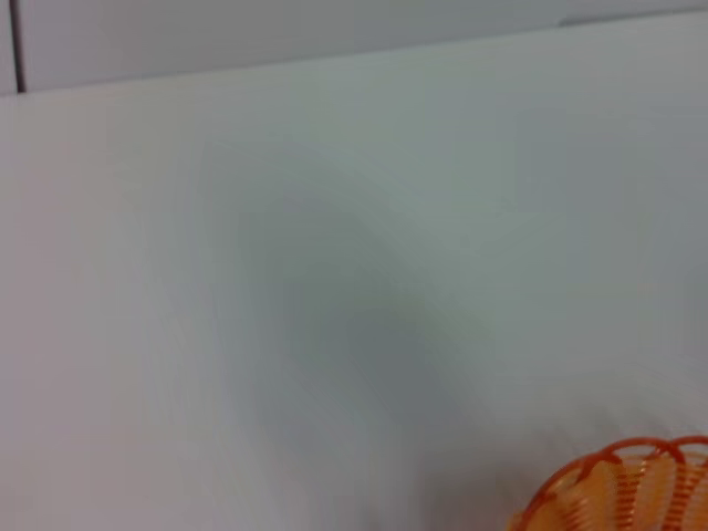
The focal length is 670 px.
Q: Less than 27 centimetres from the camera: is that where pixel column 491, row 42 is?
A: nope
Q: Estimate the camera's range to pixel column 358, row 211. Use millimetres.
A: ~368 millimetres
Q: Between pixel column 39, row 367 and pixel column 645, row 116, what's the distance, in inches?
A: ~18 inches
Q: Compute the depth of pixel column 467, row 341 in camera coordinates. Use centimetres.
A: ~34 centimetres
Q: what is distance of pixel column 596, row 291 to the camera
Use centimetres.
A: ~39 centimetres
